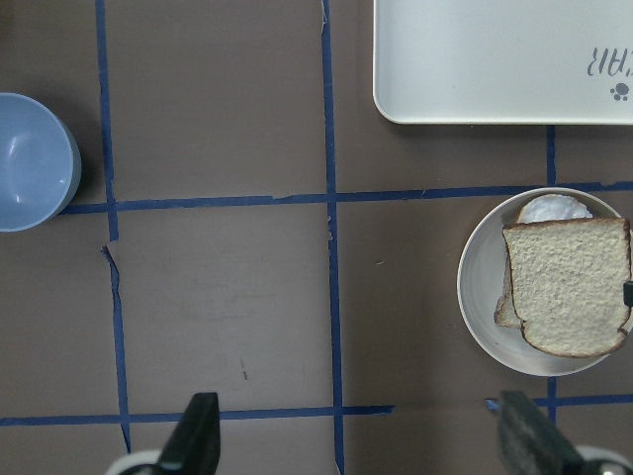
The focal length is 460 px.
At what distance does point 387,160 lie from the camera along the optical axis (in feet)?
1.626

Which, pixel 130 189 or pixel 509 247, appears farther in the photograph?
pixel 130 189

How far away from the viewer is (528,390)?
1.683ft

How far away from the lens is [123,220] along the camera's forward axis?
0.499m

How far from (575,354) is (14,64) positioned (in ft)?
2.153

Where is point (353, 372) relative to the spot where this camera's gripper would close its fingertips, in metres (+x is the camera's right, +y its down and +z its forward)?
(0.025, 0.093, 0.350)

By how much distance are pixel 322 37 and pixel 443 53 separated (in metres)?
0.130

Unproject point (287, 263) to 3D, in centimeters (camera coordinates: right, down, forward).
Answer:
(-3.7, 3.0, 50.3)

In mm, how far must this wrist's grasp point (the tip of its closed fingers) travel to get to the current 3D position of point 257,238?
354

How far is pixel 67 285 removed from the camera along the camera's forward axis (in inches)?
19.83

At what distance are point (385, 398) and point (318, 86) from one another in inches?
13.80

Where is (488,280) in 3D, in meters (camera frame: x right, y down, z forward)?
(0.183, 0.048, 0.500)

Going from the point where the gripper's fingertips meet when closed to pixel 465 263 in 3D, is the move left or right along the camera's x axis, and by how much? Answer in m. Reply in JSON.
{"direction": "right", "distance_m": 0.141}

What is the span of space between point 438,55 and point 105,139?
36.9 cm

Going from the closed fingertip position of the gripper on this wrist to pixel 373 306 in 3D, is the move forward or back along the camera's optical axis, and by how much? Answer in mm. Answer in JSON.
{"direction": "forward", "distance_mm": 345}

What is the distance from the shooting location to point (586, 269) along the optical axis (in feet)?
1.461

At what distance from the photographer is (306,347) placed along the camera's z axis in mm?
509

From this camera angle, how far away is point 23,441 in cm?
51.6

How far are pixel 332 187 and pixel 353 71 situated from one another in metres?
0.125

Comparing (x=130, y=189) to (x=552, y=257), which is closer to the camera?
(x=552, y=257)

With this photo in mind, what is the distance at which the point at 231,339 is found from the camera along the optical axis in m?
0.508

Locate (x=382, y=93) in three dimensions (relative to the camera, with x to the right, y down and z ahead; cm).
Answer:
(6.6, -15.3, 49.0)

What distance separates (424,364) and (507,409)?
386mm

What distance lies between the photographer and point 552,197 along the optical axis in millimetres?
473
